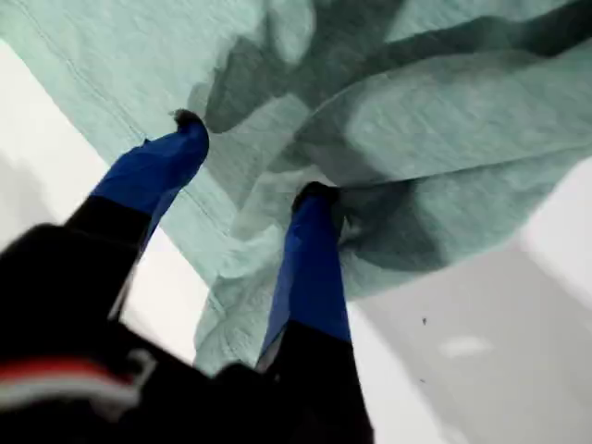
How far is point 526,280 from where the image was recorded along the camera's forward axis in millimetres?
139

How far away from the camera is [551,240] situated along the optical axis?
0.424ft

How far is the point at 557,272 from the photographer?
13.2 cm

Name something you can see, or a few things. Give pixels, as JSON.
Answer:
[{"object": "t-shirt", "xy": [462, 139]}]

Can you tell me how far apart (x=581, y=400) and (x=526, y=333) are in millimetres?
32

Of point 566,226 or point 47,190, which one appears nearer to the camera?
point 566,226

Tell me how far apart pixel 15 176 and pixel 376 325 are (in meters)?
0.194

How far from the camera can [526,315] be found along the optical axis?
145 millimetres

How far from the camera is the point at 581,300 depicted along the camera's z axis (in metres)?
0.132

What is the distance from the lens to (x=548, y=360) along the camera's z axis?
14.9 cm

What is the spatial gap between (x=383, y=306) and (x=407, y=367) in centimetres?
3.1

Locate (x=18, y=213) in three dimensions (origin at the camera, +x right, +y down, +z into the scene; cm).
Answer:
(-15.3, -0.5, 25.4)

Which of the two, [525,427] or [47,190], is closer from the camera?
[525,427]

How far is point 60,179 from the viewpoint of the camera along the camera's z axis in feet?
0.721

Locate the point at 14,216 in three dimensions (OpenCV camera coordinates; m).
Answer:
(-0.157, -0.003, 0.258)

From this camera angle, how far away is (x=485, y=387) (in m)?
0.169

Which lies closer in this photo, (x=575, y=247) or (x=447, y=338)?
(x=575, y=247)

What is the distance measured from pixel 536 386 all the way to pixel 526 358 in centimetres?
1.4
